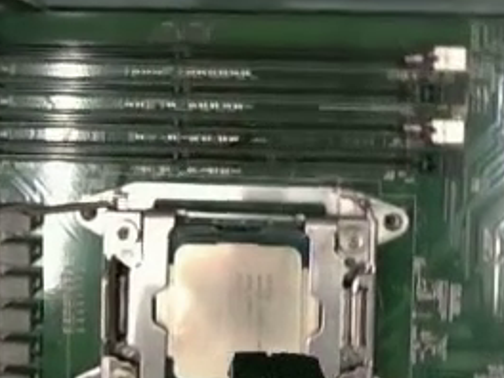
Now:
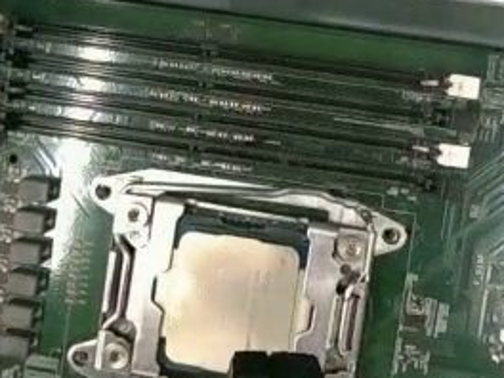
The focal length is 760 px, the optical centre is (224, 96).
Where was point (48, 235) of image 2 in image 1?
[37, 265]
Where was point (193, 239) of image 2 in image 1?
[189, 251]
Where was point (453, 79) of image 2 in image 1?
[438, 52]
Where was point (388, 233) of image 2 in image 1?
[389, 220]
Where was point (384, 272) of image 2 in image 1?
[390, 260]
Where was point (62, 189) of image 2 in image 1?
[45, 216]
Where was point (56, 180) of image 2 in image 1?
[38, 206]
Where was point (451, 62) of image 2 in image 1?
[433, 34]
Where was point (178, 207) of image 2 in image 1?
[168, 219]
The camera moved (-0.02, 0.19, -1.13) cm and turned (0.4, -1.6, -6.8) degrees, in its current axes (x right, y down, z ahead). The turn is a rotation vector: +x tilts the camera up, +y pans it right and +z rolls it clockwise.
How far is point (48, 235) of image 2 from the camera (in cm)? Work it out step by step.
In image 1: (37, 265)
Lens distortion: small
With the camera's turn undone = (37, 265) rotated by (-0.4, 1.6, 6.8) degrees = (40, 247)
Parallax in y = 247 − 235 = 12 px
Pixels from centre = 247 − 96 = 151 px
Depth = (focal length × move down − pixels from centre × move ahead) ÷ parallax = (760 × 0.19 − 151 × (-1.13)) ÷ 12 = (144.4 − (-170.63)) ÷ 12 = 315.03 ÷ 12 = 26.3 cm
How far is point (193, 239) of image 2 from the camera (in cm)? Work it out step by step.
In image 1: (189, 251)
Lens distortion: small
With the camera's turn undone = (189, 251) rotated by (-0.4, 1.6, 6.8) degrees = (192, 252)
Parallax in y = 252 − 239 = 13 px
Pixels from centre = 252 − 96 = 156 px
Depth = (focal length × move down − pixels from centre × move ahead) ÷ parallax = (760 × 0.19 − 156 × (-1.13)) ÷ 13 = (144.4 − (-176.28)) ÷ 13 = 320.68 ÷ 13 = 24.7 cm
